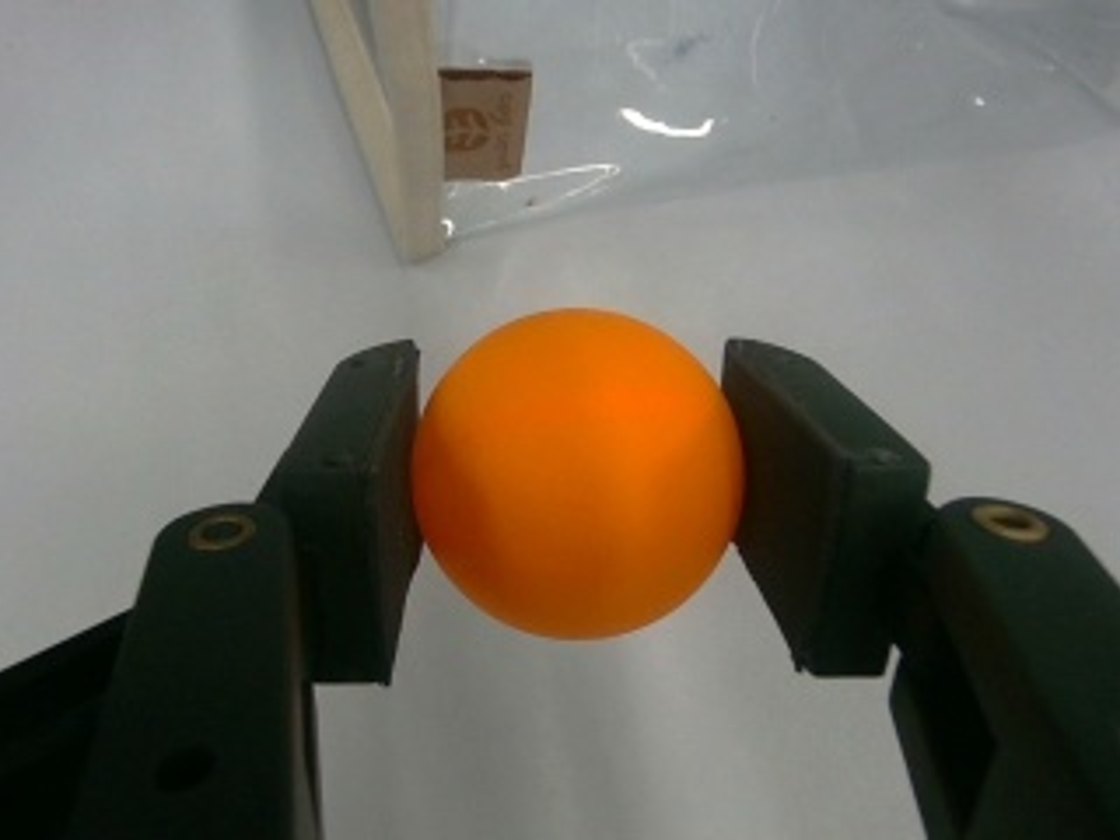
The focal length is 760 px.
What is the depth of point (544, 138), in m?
0.199
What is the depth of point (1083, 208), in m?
0.189
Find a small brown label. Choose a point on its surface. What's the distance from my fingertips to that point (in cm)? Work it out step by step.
Where the fingertips would meet: at (577, 464), depth ≈ 11.2 cm
Small brown label: at (488, 120), depth ≈ 14.9 cm
Forward = object depth - fingertip depth = 14.9 - 11.2 = 3.7 cm
Right of the fingertips ≈ -1.4 cm
Down from the fingertips ≈ -6.5 cm
Total distance = √(forward² + right² + down²) = √(3.7² + (-1.4)² + (-6.5)²) = 7.6 cm
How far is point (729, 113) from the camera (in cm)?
19.9
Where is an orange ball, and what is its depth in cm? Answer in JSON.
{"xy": [575, 474], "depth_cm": 8.7}
